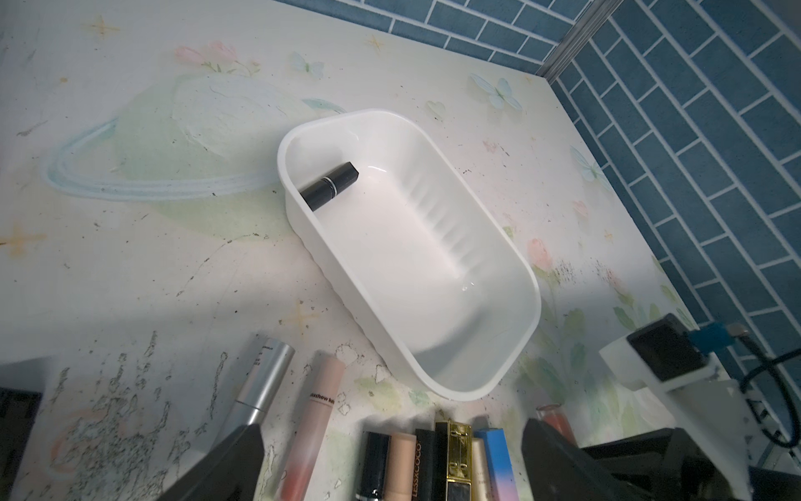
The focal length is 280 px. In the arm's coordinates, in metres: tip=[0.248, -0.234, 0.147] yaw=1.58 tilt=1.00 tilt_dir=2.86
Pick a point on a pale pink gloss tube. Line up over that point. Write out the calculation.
Pale pink gloss tube: pixel (310, 433)
Going straight down, the gripper lands at: (318, 425)
Error right in the image ≈ -0.005 m
Error up in the image ≈ -0.005 m
Image right, in the arm's axes = (cos(yaw), sin(yaw)) = (cos(1.58), sin(1.58)) = (-0.009, 1.000)
Image up, in the arm's axes = (-sin(yaw), cos(yaw)) = (-1.000, -0.009)
Move = error right * image right + error up * image up = -0.005 * (-0.009, 1.000) + (-0.005) * (-1.000, -0.009) = (0.005, -0.005) m
Target = tip + move = (0.248, -0.234) + (0.005, -0.005) = (0.253, -0.239) m
Distance to move = sqrt(0.005^2 + (-0.005)^2) = 0.007 m
Lined up before the move (within 0.02 m)? 0.007 < 0.02, so yes
